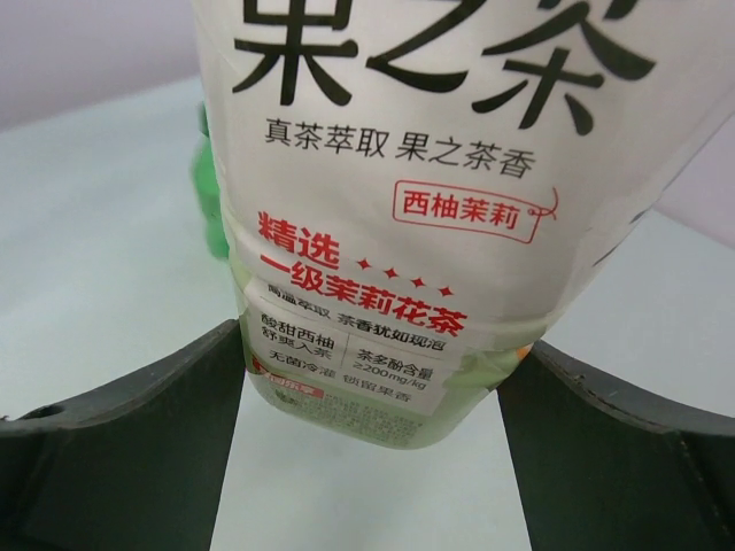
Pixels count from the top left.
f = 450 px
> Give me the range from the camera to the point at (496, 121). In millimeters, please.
62
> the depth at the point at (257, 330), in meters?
0.118
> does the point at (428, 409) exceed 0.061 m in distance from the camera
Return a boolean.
true
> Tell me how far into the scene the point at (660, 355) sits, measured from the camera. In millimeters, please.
436
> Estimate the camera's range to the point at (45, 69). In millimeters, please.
611
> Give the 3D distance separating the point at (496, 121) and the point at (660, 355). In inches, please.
18.4
